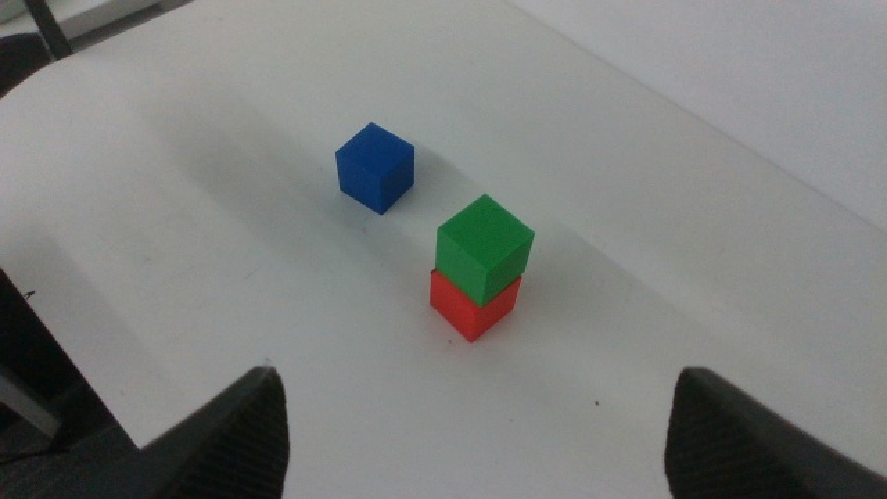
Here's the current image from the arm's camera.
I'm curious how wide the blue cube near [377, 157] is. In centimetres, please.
Around 7.1 centimeters.
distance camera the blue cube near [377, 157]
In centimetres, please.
Around 53.9 centimeters.
